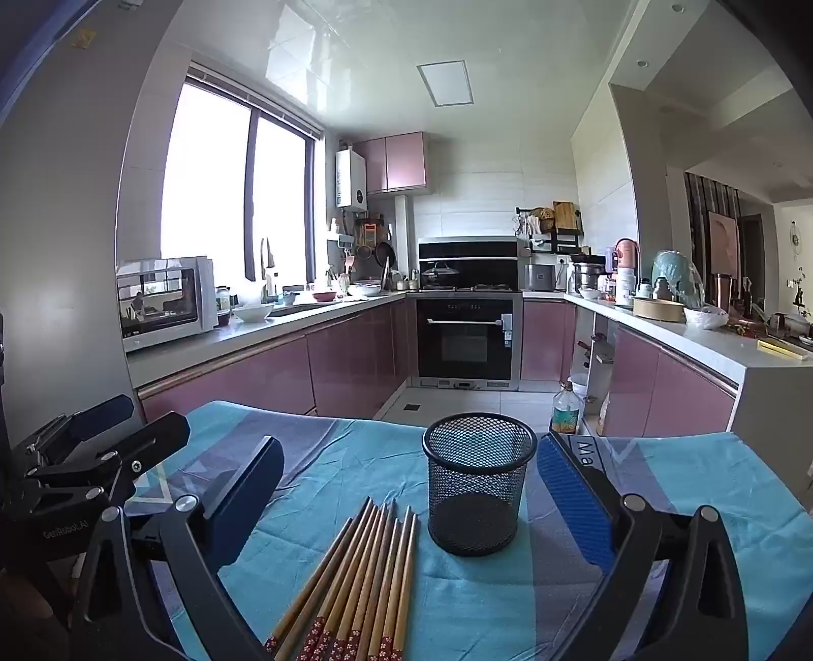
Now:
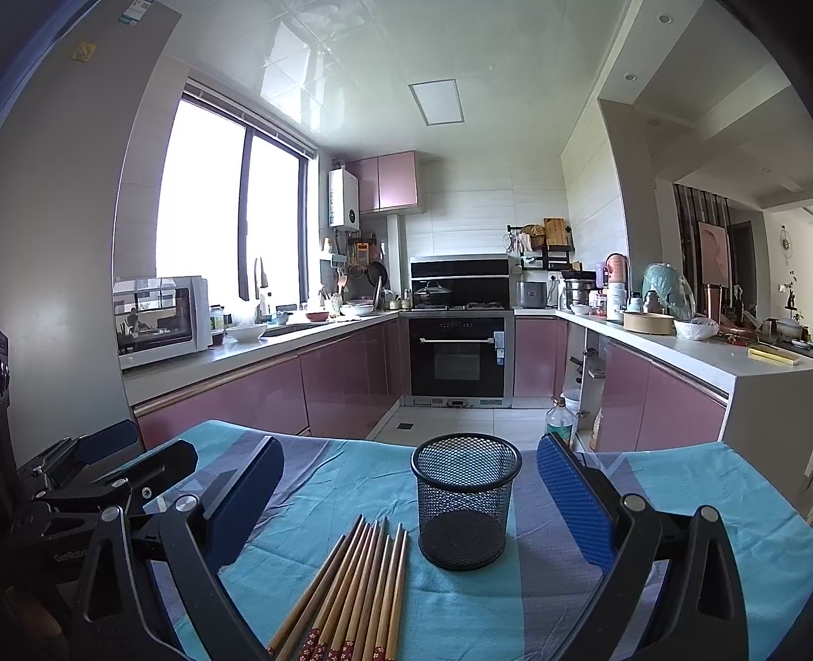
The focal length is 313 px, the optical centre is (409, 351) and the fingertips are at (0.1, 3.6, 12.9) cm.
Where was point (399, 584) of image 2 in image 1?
[408, 569]
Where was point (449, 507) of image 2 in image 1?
[461, 490]
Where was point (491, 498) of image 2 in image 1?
[503, 480]
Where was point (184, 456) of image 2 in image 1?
[176, 428]
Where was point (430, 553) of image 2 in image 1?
[440, 537]
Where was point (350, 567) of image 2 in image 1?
[357, 552]
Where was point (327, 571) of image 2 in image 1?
[334, 556]
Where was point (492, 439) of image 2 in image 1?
[505, 419]
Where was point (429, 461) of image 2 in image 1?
[441, 441]
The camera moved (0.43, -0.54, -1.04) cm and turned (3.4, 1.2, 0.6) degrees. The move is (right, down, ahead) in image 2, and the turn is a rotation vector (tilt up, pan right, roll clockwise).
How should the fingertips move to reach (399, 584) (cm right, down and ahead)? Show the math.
In image 1: (408, 569)
Lens distortion: too large to triangulate
Depth ≈ 19.8 cm
Right of the camera ≈ -0.7 cm
Down from the camera ≈ 18.5 cm
From the fingertips = (right, down, depth) - fingertips = (-0.7, 18.5, 19.8) - (0.1, 3.6, 12.9) = (-0.8, 14.9, 6.9) cm
If I closed now, would that point be between the fingertips? no
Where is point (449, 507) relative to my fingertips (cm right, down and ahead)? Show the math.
In image 1: (461, 490)
Lens distortion: small
Corrected for the turn = (461, 490) rotated by (-3.4, -1.2, -0.6) degrees = (457, 512)
Disparity in x = 457 - 449 = 8 px, too small to triangulate
Depth ≈ 20.3 cm
Right of the camera ≈ 2.9 cm
Down from the camera ≈ 11.2 cm
From the fingertips = (right, down, depth) - fingertips = (2.9, 11.2, 20.3) - (0.1, 3.6, 12.9) = (2.8, 7.6, 7.4) cm
If I closed now, would that point be between the fingertips? no
